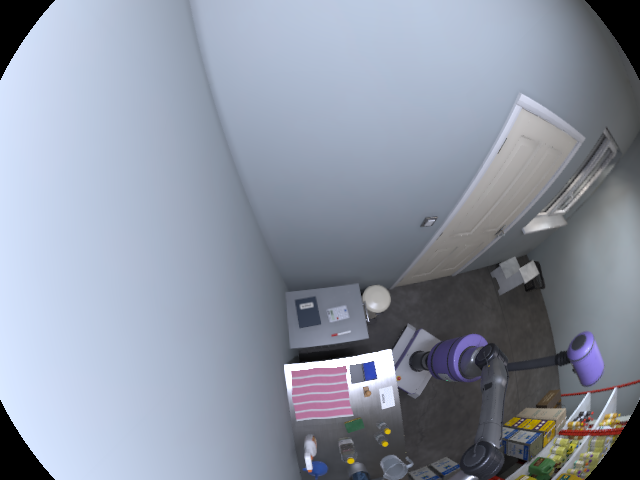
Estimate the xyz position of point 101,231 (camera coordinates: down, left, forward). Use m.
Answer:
(-0.009, 0.221, 0.138)

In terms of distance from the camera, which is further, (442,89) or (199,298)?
(442,89)

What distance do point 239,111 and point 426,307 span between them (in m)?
2.32

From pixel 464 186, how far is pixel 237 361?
1.13 metres

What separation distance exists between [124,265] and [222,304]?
296mm

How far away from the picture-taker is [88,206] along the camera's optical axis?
119mm

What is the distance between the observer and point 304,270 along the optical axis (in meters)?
1.44

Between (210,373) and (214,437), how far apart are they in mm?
129

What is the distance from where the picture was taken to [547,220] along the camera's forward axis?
1.44 meters

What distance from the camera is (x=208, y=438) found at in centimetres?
21.7

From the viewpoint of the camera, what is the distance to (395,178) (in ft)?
2.57

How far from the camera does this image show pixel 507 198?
97.1cm

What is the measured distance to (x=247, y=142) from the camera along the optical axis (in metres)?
0.57

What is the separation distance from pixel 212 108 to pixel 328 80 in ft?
1.00

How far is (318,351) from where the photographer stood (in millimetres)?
1848

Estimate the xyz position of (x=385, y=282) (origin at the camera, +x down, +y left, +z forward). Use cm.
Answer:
(40.2, -62.0, 194.9)

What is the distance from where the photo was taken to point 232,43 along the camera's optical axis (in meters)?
0.32

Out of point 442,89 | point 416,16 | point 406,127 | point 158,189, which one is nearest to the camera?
point 158,189

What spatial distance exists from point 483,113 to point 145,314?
1.00 metres

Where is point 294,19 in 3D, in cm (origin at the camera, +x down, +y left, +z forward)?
(-48.2, 5.6, 29.1)

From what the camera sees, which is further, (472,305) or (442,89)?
(472,305)

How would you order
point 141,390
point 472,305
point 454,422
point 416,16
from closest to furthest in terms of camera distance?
point 141,390, point 416,16, point 454,422, point 472,305

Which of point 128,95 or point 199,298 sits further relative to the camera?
point 199,298
